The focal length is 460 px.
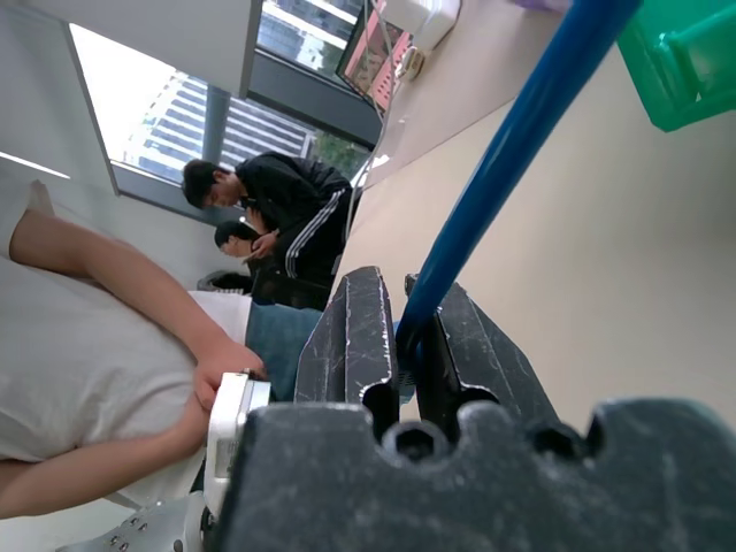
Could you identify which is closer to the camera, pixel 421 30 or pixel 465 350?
pixel 465 350

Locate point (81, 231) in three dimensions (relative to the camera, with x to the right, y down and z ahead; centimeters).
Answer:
(-44.3, -7.0, 71.4)

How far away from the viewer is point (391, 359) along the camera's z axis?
0.220 feet

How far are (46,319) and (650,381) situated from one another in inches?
28.98

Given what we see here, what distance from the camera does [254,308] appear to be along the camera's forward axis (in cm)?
78.9

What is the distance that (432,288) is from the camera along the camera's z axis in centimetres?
7.0

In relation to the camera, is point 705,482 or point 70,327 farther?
point 70,327

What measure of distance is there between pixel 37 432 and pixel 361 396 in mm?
736

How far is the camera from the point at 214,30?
107.3 cm

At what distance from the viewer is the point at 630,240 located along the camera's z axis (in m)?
0.184

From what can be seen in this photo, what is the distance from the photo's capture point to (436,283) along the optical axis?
0.069m

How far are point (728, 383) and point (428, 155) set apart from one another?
0.354 m

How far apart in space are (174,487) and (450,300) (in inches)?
29.93

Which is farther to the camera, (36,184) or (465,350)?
(36,184)

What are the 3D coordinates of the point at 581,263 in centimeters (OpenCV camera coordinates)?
(10.1, -0.5, 20.6)

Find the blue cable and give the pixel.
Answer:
(518,138)

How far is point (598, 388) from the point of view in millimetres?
174

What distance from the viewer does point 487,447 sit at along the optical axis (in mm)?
49
